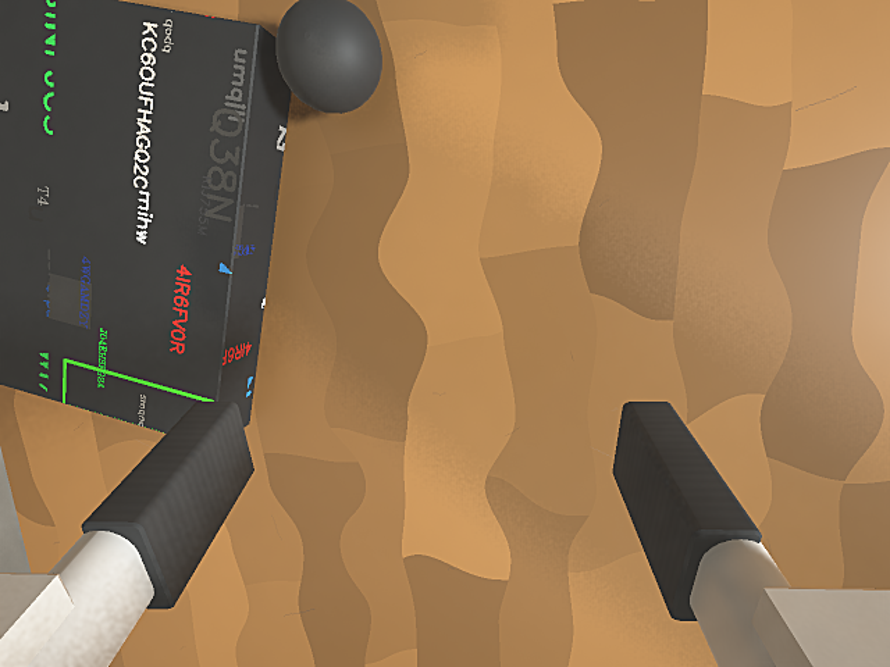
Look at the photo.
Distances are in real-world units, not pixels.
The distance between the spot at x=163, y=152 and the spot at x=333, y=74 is 8.5 cm.
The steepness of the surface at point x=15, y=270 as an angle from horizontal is 0 deg.
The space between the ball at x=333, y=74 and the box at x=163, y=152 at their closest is 0.5 cm.
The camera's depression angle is 75 deg.
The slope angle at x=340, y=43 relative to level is 34 deg.
